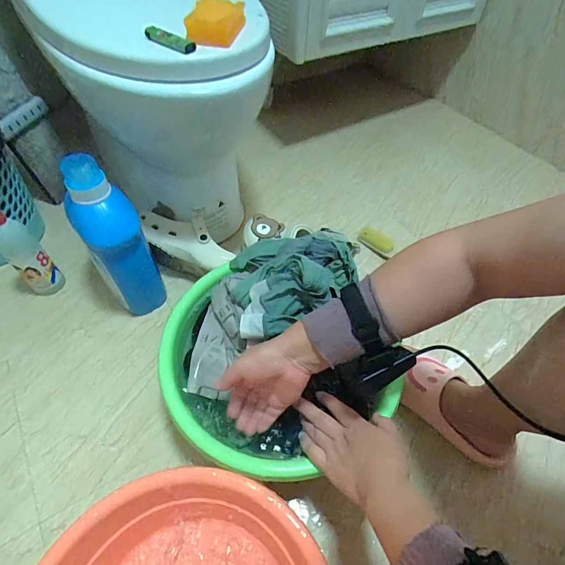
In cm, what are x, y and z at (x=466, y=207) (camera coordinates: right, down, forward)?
(49.5, -20.2, 95.8)

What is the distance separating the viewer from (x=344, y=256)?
1.812 feet

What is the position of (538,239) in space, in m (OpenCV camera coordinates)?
(0.216, -0.036, 0.300)

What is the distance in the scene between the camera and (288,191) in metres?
0.982

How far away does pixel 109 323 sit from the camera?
0.696 metres

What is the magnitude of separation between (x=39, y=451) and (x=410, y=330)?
0.594m

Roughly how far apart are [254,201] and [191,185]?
22.6 cm

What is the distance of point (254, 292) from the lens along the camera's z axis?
20.52 inches

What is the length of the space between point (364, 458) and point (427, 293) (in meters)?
0.202

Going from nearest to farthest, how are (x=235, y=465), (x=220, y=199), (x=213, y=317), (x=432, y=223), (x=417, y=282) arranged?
(x=417, y=282) → (x=235, y=465) → (x=213, y=317) → (x=220, y=199) → (x=432, y=223)

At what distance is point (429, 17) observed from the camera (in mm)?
976

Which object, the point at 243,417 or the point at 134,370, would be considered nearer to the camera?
the point at 243,417

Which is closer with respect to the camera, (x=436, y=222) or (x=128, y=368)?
(x=128, y=368)

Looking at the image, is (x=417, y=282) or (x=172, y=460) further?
(x=172, y=460)

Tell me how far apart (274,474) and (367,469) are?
0.391ft

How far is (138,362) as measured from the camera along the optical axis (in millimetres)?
655

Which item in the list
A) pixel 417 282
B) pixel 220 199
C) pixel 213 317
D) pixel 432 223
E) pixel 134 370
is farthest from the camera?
pixel 432 223

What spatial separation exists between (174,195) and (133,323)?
0.888ft

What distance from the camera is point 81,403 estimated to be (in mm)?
608

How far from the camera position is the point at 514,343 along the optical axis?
2.304ft

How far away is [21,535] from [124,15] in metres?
0.942

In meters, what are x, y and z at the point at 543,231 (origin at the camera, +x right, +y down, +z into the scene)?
(0.218, -0.042, 0.296)

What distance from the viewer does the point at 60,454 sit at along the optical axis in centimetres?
56.0
